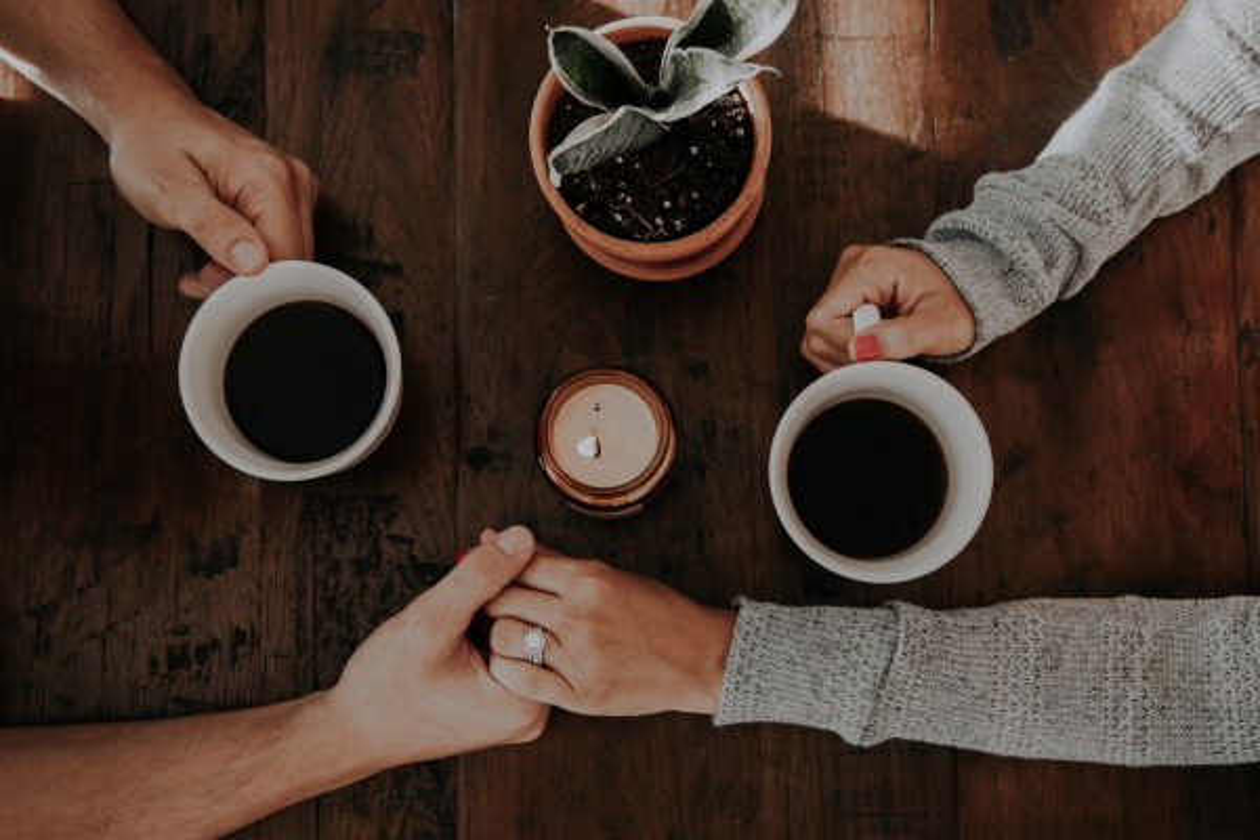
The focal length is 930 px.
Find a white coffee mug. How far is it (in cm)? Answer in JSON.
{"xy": [952, 444], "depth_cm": 41.1}
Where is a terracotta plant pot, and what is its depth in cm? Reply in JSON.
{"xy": [673, 250], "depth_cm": 40.0}
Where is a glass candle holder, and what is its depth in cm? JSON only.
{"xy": [605, 442], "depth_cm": 42.6}
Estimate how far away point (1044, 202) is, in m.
0.441
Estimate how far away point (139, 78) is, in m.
0.465
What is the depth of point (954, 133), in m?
0.487
